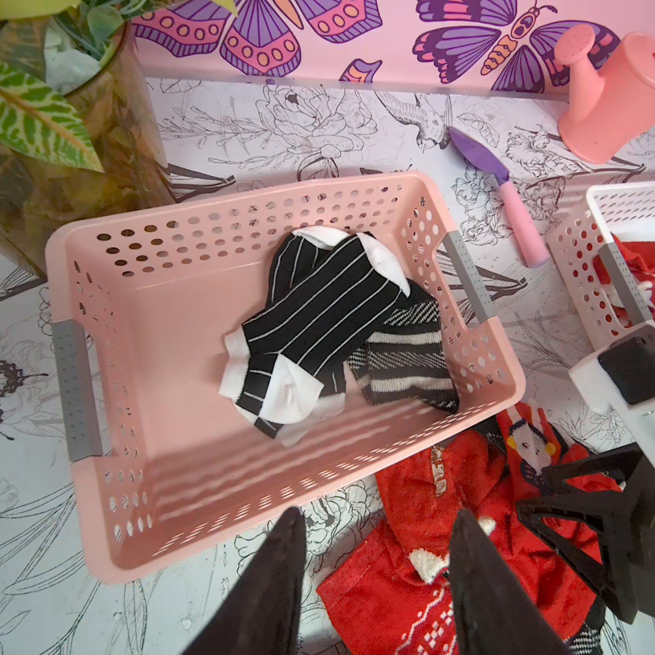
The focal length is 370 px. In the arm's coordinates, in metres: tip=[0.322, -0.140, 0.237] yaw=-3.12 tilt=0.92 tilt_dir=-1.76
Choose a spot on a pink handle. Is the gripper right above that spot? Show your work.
Pink handle: at (530, 242)
Spot straight below the gripper: (308, 508)
Error right in the image ≈ 0.235 m
Error up in the image ≈ 0.260 m
Image right, in the arm's axes = (cos(yaw), sin(yaw)) = (cos(-3.12), sin(-3.12)) = (-1.000, -0.022)
Image up, in the arm's axes = (-sin(yaw), cos(yaw)) = (0.022, -1.000)
Move = error right × image right + error up × image up = 0.235 × (-1.000, -0.022) + 0.260 × (0.022, -1.000) = (-0.229, -0.265) m
Goal = tip + move = (0.322, -0.140) + (-0.229, -0.265) = (0.093, -0.405) m
Distance to move = √((-0.229)² + (-0.265)²) = 0.350 m
Lined up (within 0.02 m)? 0.350 ≥ 0.02, so no
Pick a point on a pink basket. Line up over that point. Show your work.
Pink basket: at (155, 276)
Spot straight below the gripper: (308, 508)
Error right in the image ≈ -0.142 m
Error up in the image ≈ 0.171 m
Image right, in the arm's axes = (cos(yaw), sin(yaw)) = (cos(-3.12), sin(-3.12)) = (-1.000, -0.022)
Image up, in the arm's axes = (-sin(yaw), cos(yaw)) = (0.022, -1.000)
Move = error right × image right + error up × image up = -0.142 × (-1.000, -0.022) + 0.171 × (0.022, -1.000) = (0.146, -0.168) m
Goal = tip + move = (0.322, -0.140) + (0.146, -0.168) = (0.468, -0.308) m
Distance to move = √(0.146² + (-0.168)²) = 0.223 m
Lined up to begin with (within 0.02 m)? 0.223 ≥ 0.02, so no
